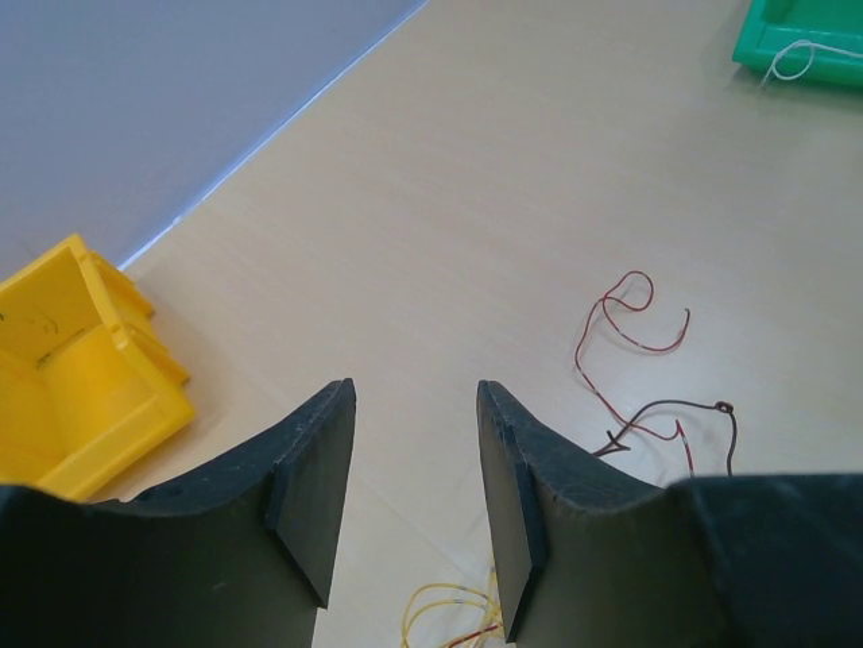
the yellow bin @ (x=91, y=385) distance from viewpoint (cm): 43.0
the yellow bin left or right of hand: left
